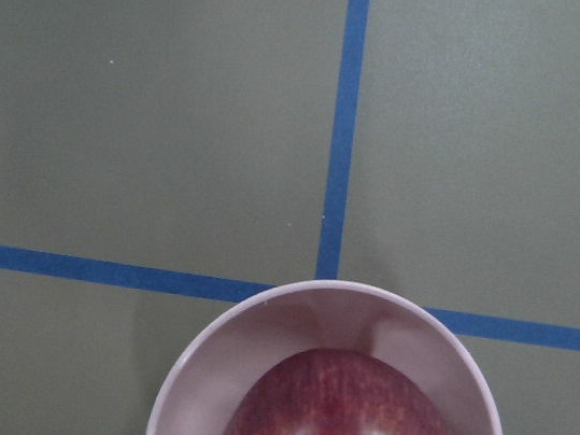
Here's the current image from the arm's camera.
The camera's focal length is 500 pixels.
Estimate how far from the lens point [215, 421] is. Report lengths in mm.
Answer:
197 millimetres.
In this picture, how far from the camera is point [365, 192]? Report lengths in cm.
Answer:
22.9 centimetres.
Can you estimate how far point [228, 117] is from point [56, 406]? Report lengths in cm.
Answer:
14.8 centimetres.
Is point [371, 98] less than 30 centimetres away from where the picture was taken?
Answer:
Yes.
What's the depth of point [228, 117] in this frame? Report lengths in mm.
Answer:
230 millimetres.
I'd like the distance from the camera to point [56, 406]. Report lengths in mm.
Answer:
220 millimetres.
